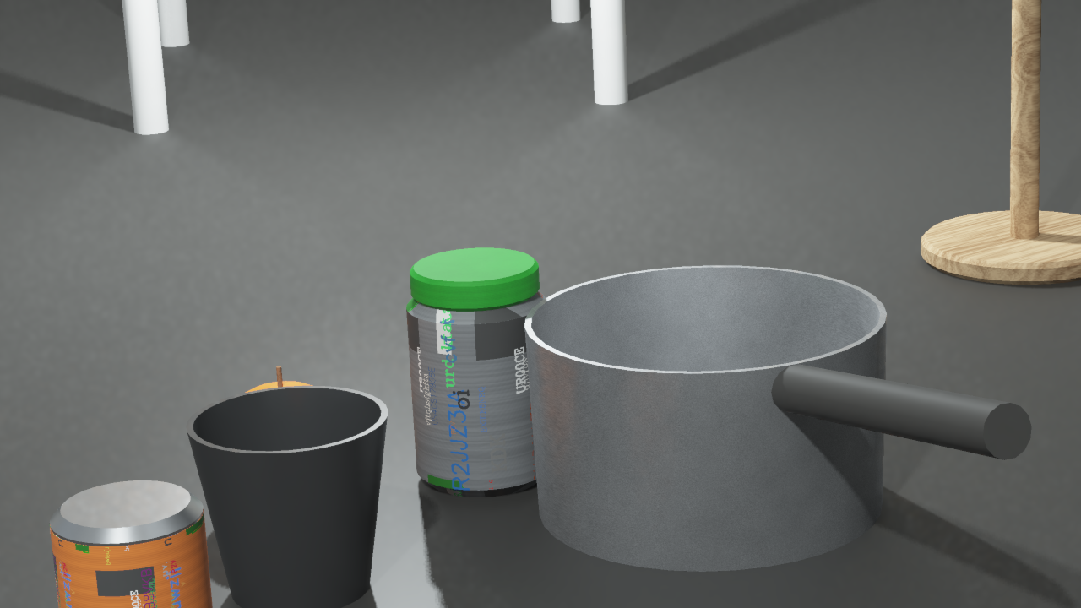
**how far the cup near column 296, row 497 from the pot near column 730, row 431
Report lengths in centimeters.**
19.3 cm

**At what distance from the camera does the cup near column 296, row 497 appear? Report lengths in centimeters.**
107.6 cm

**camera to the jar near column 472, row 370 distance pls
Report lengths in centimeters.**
120.4 cm

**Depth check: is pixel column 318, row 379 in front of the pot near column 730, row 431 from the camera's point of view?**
no

